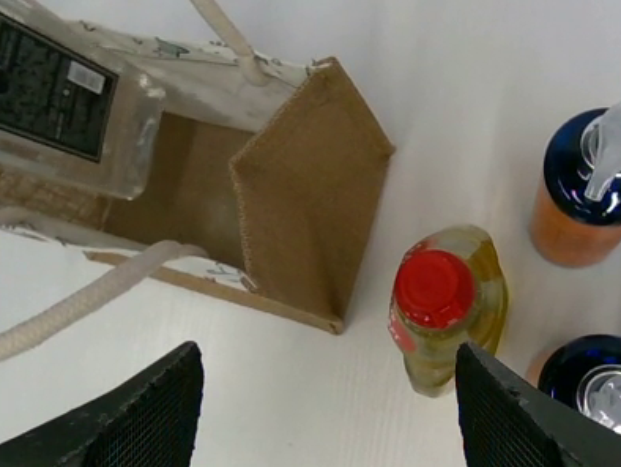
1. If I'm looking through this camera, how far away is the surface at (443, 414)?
about 15.8 in
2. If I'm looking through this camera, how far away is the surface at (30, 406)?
about 19.4 in
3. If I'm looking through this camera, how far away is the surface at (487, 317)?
about 10.0 in
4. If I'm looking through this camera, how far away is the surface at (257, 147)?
about 12.2 in
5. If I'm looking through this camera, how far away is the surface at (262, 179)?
about 12.5 in
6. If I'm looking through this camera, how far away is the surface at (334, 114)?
about 13.7 in
